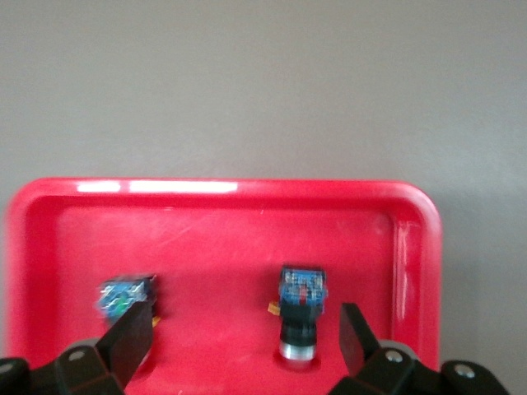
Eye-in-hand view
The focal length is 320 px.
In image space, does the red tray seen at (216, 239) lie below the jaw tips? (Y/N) N.
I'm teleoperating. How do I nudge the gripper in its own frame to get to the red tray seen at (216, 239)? Left 1.2 inches, up 0.8 inches, forward 4.3 inches.
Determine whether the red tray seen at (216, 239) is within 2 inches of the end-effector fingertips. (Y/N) N.
